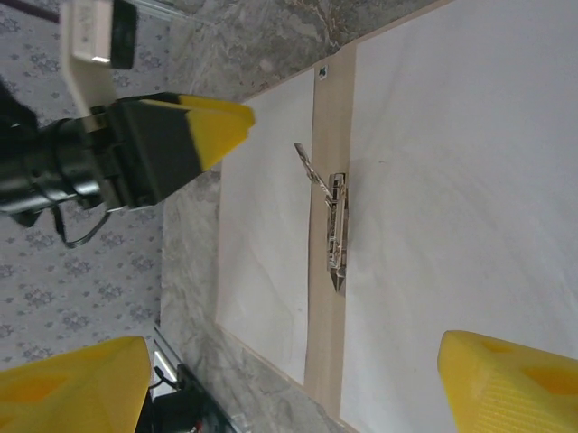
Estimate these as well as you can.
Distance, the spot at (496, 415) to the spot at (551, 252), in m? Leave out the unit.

0.131

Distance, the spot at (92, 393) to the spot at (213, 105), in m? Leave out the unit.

0.249

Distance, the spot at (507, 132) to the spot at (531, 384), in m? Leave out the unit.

0.160

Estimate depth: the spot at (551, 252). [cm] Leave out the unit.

16.8

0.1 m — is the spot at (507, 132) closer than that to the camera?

No.

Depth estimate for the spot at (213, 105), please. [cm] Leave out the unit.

28.4

